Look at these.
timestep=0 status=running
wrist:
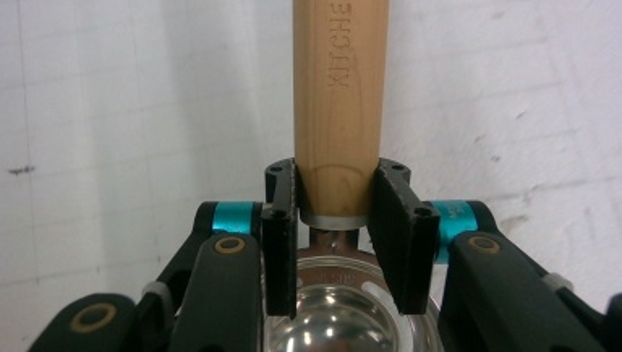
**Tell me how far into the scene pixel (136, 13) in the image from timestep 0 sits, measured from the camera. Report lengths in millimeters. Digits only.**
145

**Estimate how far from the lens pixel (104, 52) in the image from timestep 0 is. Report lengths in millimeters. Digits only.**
143

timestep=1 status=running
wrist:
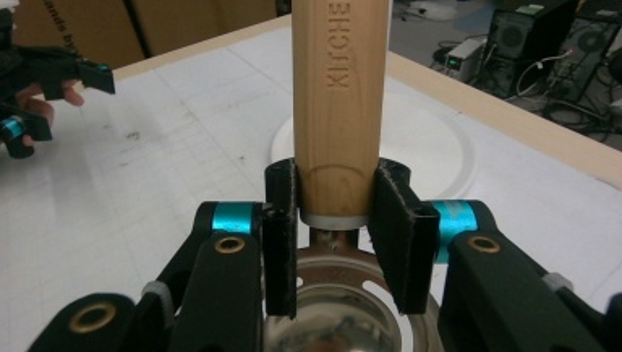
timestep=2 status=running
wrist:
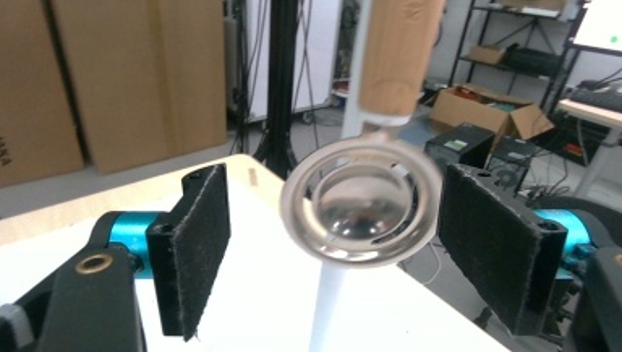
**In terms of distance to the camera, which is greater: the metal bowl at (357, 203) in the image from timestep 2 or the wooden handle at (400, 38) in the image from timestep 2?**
metal bowl

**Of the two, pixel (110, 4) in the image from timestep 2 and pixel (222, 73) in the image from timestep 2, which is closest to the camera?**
pixel (110, 4) in the image from timestep 2

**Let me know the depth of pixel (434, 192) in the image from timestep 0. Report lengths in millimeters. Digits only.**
139

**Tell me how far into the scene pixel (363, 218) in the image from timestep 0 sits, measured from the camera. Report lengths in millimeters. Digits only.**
103

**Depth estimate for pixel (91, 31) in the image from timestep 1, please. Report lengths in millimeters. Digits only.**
1579

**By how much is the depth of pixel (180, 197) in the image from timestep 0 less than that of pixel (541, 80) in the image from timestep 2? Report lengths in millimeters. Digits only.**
2379

